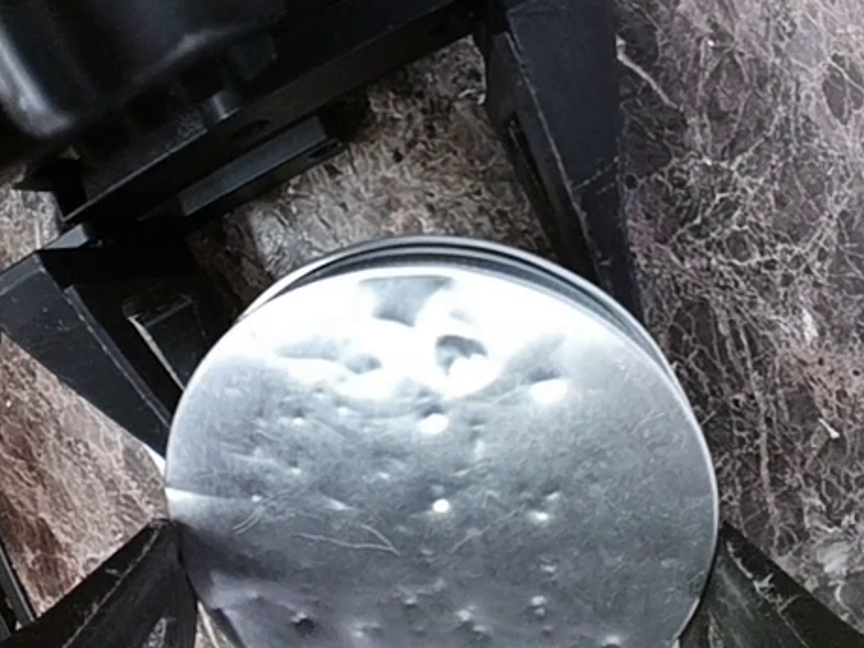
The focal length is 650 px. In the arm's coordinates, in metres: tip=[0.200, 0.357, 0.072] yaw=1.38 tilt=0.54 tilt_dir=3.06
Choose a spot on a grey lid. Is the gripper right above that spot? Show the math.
Grey lid: at (440, 474)
Spot straight below the gripper: (435, 562)
Gap right in the image ≈ 0.001 m
Gap up in the image ≈ 0.020 m
Image right, in the arm's axes = (cos(yaw), sin(yaw)) = (cos(1.38), sin(1.38)) = (0.190, 0.982)
Image up, in the arm's axes = (-sin(yaw), cos(yaw)) = (-0.982, 0.190)
Move = gap right * image right + gap up * image up = 0.001 * (0.190, 0.982) + 0.020 * (-0.982, 0.190) = (-0.019, 0.005) m
Goal = tip + move = (0.200, 0.357) + (-0.019, 0.005) = (0.181, 0.362) m
Length of the move = sqrt((-0.019)^2 + 0.005^2) = 0.01965 m
Lined up (within 0.02 m)? 0.01965 < 0.02, so yes
